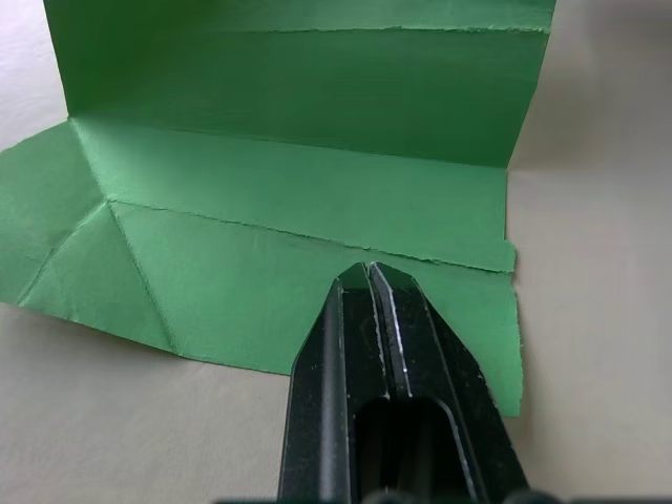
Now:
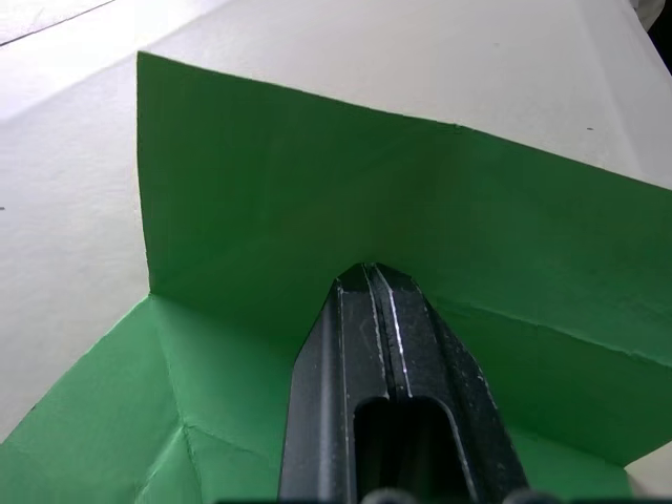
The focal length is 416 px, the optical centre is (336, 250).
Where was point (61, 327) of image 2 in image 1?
out of view
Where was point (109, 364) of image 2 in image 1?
[31, 176]
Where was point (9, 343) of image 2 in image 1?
out of view
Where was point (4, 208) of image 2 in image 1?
out of view
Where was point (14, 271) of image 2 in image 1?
out of view
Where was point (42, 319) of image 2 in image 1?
out of view
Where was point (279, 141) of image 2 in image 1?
out of view
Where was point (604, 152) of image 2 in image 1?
out of view
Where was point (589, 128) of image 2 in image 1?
out of view
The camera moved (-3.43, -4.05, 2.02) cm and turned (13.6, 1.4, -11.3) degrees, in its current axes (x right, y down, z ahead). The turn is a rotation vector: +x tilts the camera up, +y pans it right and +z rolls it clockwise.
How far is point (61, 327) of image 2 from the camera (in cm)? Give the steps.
In image 1: out of view, so can't triangulate
Depth ≈ 11.5 cm
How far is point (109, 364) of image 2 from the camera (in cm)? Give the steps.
In image 1: (31, 176)
Lens distortion: small
With the camera's turn undone = (31, 176) rotated by (-13.6, -1.4, 11.3) degrees = (35, 216)
Shift in y = 216 − 364 = -148 px
Pixels from centre = 216 − 250 = -34 px
Depth = (focal length × move down − pixels from centre × move ahead) ÷ shift = (416 × (-4.05) − (-34) × 2.02) ÷ (-148) = (-1684.8 − (-68.68)) ÷ (-148) = -1616.12 ÷ (-148) = 10.9 cm
